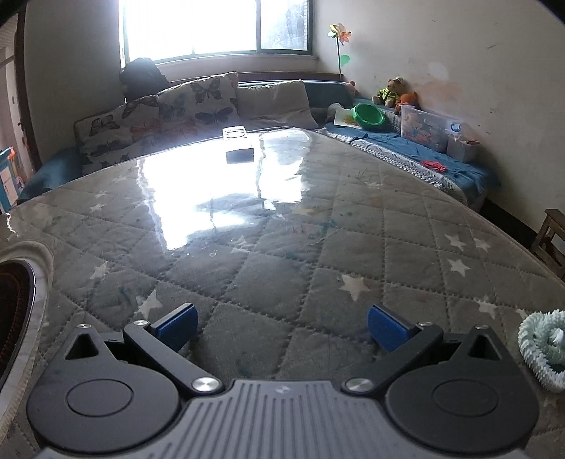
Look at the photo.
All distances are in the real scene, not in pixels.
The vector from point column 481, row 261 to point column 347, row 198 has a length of 16 centimeters.
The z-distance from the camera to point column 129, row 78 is 130 centimeters.
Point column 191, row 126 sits 154 centimeters from the camera.
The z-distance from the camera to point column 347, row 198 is 29 centimeters.
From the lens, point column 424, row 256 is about 20 centimeters away.
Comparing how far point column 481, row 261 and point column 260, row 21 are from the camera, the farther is point column 260, row 21.
